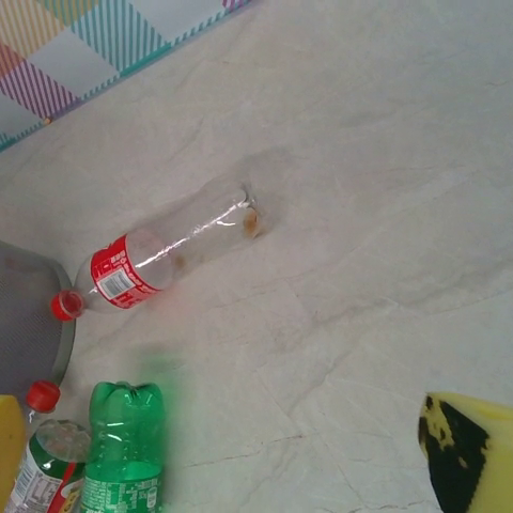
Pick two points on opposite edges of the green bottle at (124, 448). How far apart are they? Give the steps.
Real size: about 5.8 cm
Edges: (91, 446), (164, 451)
Apparent size = sqrt((164 - 91)^2 + (451 - 446)^2) = 73 px
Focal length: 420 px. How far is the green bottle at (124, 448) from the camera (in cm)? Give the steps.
Distance = focal length * real size / apparent size = 420 * 5.8 / 73 = 33.4 cm
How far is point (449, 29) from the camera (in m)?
0.313
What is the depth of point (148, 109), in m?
0.502
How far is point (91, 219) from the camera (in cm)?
50.5
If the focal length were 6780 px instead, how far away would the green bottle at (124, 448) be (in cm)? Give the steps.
Distance = focal length * real size / apparent size = 6780 * 5.8 / 73 = 538.7 cm
